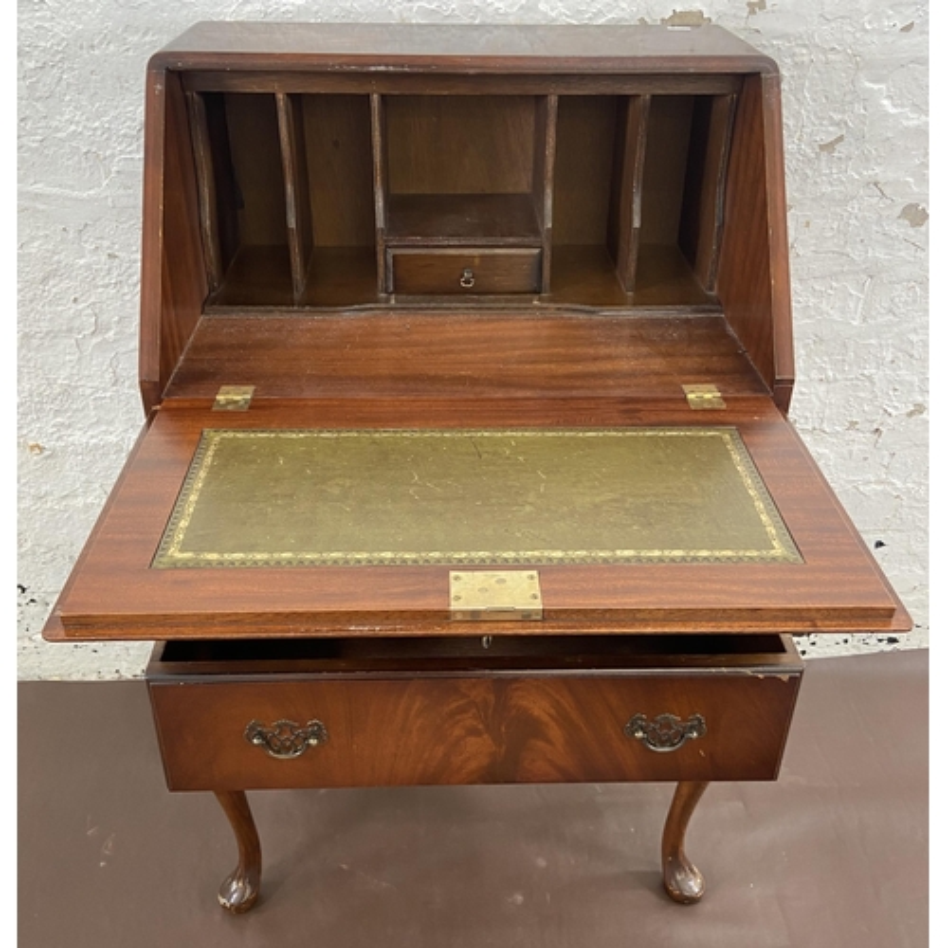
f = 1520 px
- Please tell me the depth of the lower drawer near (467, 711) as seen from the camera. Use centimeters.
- ~154 centimeters
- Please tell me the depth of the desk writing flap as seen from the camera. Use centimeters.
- ~146 centimeters
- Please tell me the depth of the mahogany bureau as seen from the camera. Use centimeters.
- ~159 centimeters
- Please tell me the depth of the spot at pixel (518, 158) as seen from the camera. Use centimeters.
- ~181 centimeters
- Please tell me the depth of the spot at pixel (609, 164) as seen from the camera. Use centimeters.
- ~181 centimeters
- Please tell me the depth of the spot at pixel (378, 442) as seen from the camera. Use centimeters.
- ~155 centimeters
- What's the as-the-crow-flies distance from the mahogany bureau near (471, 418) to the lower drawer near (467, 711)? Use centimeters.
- ~30 centimeters
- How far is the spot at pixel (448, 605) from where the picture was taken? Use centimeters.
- ~135 centimeters
